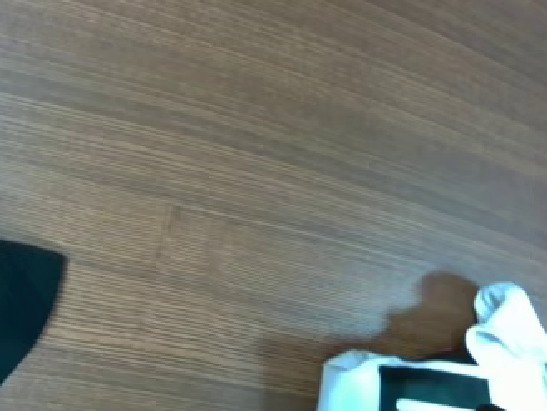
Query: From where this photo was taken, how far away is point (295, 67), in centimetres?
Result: 38.9 cm or so.
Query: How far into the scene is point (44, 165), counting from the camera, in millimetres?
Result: Point (44, 165) sits about 313 mm away.
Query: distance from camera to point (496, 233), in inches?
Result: I'd estimate 17.5 in.
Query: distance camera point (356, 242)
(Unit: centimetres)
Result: Close to 39.3 cm.
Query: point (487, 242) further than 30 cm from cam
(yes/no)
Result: yes
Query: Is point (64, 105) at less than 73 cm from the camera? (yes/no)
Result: yes
